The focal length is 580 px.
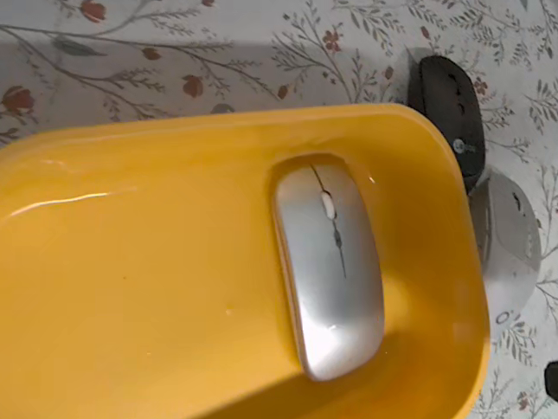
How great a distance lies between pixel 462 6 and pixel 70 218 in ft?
1.01

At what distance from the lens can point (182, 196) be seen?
12.03 inches

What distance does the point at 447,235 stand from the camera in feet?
1.06

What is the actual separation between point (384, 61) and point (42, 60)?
198 millimetres

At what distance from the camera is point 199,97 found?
1.053ft

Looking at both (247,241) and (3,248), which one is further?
(247,241)

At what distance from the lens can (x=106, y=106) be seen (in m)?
0.30

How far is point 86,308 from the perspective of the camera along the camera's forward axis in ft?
0.94

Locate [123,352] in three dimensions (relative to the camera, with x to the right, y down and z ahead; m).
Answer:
(-0.064, 0.057, 0.291)

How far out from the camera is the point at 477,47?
42.7 centimetres

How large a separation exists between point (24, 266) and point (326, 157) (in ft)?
0.51

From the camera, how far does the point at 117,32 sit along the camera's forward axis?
306mm

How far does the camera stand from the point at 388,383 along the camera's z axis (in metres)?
0.34

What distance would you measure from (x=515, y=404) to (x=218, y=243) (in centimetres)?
24.7

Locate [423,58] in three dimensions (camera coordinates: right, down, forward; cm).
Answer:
(9.9, -9.7, 38.3)

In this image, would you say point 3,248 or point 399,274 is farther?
point 399,274

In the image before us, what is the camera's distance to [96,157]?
257mm

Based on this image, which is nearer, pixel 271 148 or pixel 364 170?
pixel 271 148

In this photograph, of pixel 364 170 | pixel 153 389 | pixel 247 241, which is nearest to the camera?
pixel 153 389

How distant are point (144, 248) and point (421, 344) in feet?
0.53

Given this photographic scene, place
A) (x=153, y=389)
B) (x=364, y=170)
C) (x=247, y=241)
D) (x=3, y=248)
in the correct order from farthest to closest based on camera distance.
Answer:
(x=364, y=170) > (x=247, y=241) > (x=153, y=389) > (x=3, y=248)

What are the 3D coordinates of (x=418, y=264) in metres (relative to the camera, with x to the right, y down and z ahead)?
(0.085, 0.031, 0.346)

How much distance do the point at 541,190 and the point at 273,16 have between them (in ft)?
0.85
